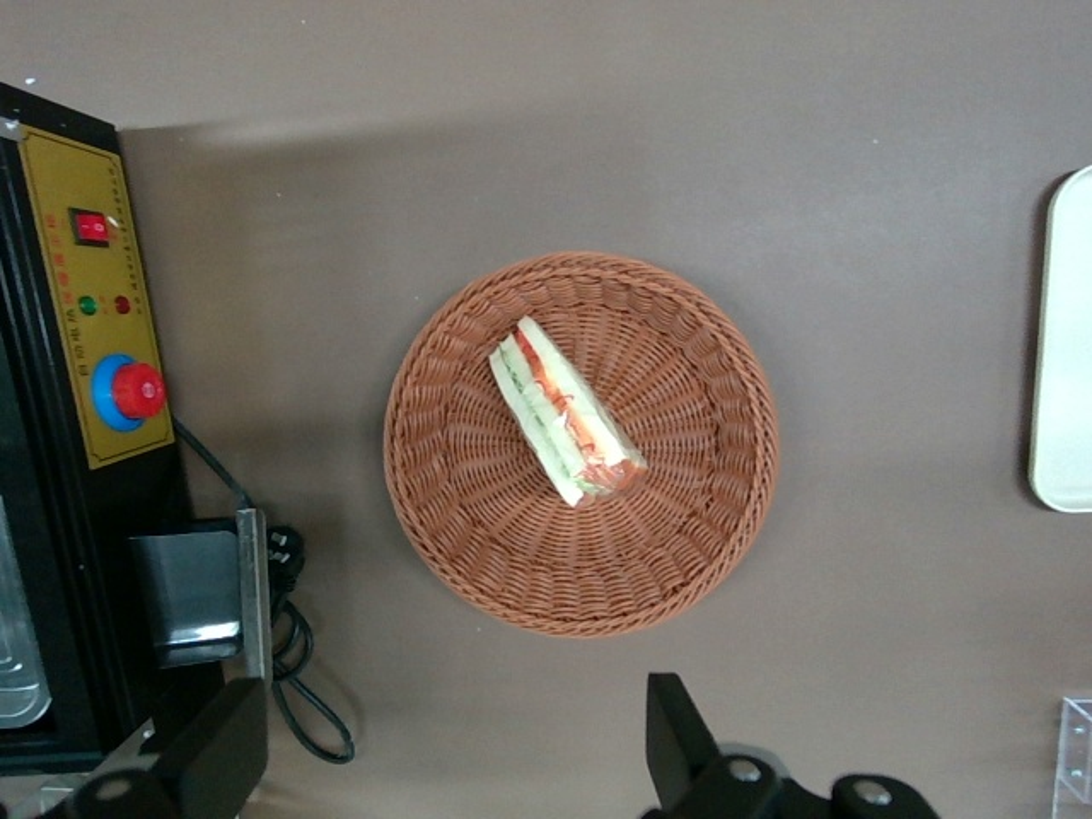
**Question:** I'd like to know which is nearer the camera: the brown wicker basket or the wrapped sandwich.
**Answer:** wrapped sandwich

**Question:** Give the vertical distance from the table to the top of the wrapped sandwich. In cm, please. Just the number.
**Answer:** 13.1

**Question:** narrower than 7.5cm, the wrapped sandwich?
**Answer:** yes

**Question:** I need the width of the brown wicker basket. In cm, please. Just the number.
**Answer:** 29.0

